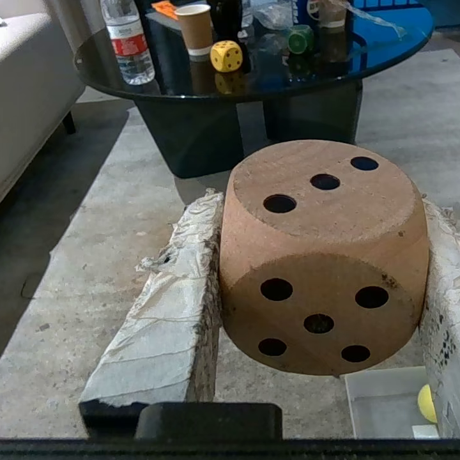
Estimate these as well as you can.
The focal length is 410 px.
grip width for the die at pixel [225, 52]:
6.6 cm
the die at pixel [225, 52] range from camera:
83.8 cm
